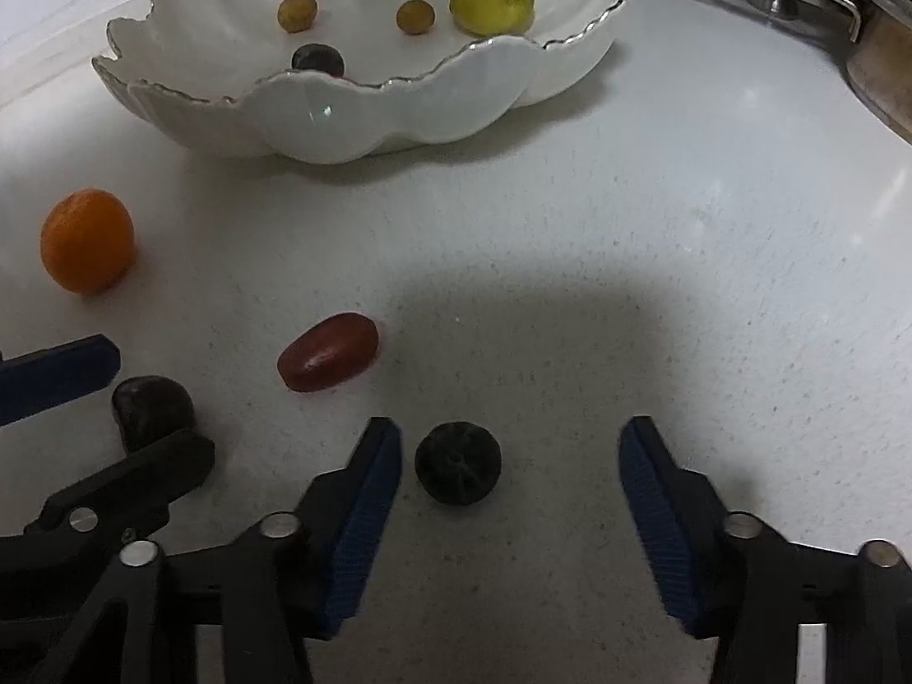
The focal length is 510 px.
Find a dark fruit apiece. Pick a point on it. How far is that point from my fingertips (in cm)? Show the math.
Where the fingertips would meet: pixel (514, 429), depth ≈ 12.9 cm
Dark fruit apiece: pixel (457, 459), depth ≈ 12.1 cm
Forward = object depth − fingertip depth = 12.1 − 12.9 = -0.8 cm
Right of the fingertips ≈ -1.4 cm
Down from the fingertips ≈ 0.6 cm
Distance = √(forward² + right² + down²) = √((-0.8)² + (-1.4)² + 0.6²) = 1.7 cm
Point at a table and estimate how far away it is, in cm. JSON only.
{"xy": [667, 251], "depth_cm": 18.6}
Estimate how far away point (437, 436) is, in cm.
12.7
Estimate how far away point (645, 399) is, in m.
0.147
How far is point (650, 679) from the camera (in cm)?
9.7
